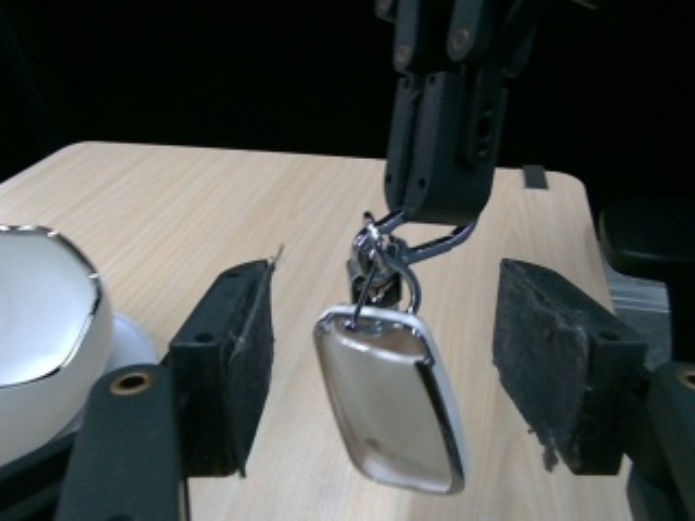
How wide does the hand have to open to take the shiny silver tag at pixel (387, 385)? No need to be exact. Approx. 35 mm.
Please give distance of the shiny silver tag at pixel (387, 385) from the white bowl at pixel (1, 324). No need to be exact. Approx. 245 mm.
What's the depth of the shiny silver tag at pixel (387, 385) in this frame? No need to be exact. Approx. 128 mm.
